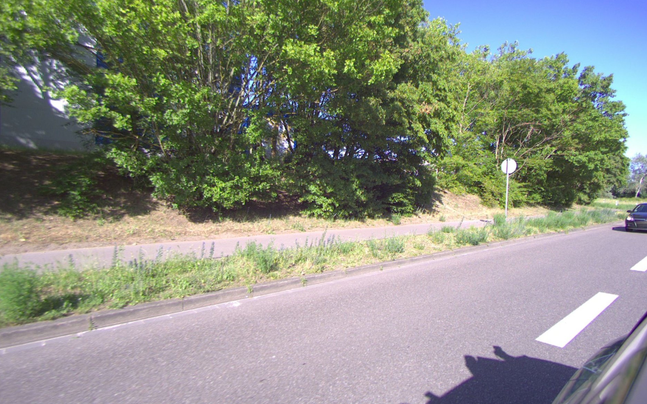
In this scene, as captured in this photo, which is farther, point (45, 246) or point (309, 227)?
point (309, 227)

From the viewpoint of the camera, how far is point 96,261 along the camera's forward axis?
18.5ft

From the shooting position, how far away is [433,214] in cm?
1748

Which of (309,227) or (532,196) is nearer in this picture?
(309,227)

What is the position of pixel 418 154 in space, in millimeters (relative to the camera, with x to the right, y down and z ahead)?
(4578, -2196, 16595)

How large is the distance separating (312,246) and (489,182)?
20.9 metres

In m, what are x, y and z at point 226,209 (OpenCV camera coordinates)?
(-3.24, 0.24, 11.44)

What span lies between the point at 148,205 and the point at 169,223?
4.10 ft

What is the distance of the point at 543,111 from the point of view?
2359 cm

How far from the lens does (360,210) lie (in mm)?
14459

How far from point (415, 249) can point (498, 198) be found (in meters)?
20.0

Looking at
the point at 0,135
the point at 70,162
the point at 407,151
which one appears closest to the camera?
the point at 70,162

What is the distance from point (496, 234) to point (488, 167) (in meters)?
15.6

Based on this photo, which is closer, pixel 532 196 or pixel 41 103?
pixel 41 103

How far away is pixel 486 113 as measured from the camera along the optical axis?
28480 millimetres

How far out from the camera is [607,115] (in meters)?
23.3

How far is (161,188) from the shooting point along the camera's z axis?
30.0 ft

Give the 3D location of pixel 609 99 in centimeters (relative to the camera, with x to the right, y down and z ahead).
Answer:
(2022, -701, 2469)

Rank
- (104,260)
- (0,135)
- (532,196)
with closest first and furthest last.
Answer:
1. (104,260)
2. (0,135)
3. (532,196)

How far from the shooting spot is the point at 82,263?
5610 millimetres

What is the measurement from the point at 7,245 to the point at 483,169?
87.0ft

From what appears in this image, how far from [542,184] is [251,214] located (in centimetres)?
2834

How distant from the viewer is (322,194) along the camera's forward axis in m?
12.9
